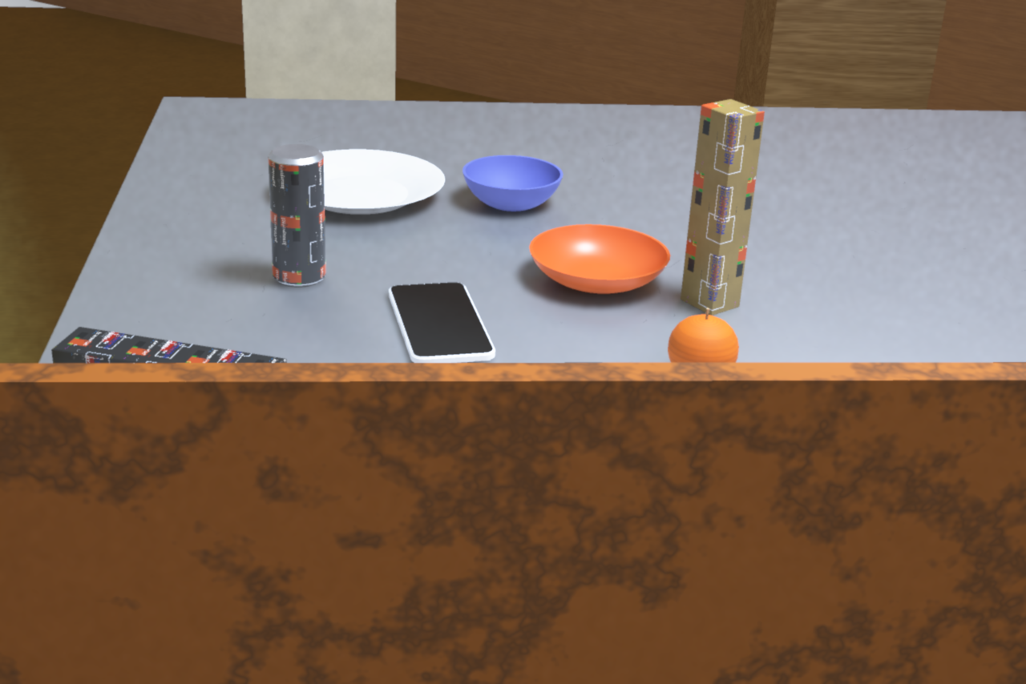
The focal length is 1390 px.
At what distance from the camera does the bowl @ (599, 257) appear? approx. 1.47 m
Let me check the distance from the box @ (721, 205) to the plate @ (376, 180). approx. 0.50 m
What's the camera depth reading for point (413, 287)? approx. 1.37 m
